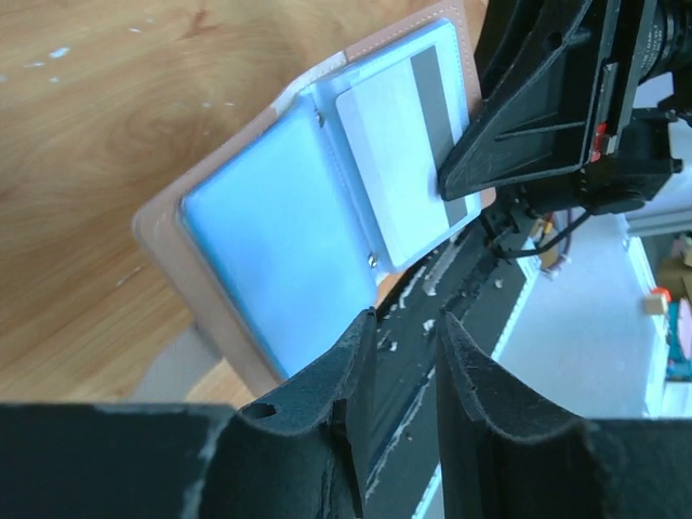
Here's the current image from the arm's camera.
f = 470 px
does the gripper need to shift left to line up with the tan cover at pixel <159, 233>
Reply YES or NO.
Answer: YES.
